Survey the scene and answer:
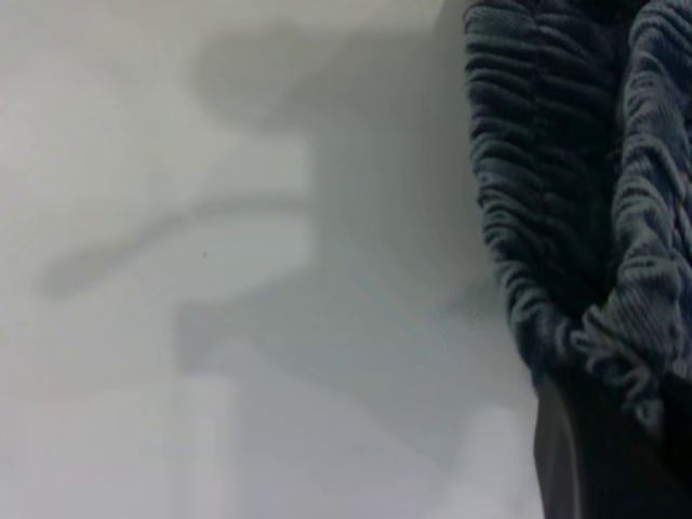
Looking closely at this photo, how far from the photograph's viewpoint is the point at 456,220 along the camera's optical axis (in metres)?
0.202

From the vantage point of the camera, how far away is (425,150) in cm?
19.9

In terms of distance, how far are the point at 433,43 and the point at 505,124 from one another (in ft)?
0.143

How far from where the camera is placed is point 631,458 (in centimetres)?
9.5

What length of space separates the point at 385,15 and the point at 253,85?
4.4 centimetres

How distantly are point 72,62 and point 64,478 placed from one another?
125 millimetres

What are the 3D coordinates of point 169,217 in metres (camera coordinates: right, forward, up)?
(-0.055, 0.200, 0.015)

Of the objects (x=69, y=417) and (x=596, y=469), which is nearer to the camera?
(x=596, y=469)

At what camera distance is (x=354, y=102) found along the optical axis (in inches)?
7.69

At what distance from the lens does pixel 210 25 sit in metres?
0.197

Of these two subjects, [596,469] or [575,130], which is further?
[575,130]

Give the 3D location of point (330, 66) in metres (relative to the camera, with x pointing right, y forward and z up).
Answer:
(-0.007, 0.198, 0.060)

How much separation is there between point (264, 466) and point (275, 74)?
0.391 ft

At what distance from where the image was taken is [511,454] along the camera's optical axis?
0.208 metres

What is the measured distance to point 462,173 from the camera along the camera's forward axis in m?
0.201

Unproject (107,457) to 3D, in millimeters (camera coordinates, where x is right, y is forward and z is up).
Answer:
(-75, 203, -58)

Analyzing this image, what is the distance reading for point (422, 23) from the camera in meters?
0.198

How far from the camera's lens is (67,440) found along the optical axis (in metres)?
0.202

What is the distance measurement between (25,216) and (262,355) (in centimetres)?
8.0

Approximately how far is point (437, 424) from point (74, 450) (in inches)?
4.36

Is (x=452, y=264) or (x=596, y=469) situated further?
(x=452, y=264)
